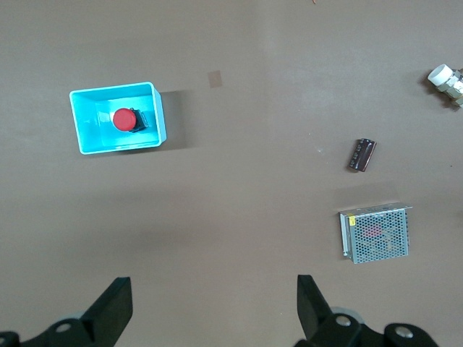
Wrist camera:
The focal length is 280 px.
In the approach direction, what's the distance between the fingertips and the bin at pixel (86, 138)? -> 35 centimetres forward.
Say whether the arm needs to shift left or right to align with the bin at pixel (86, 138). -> I'd say left.
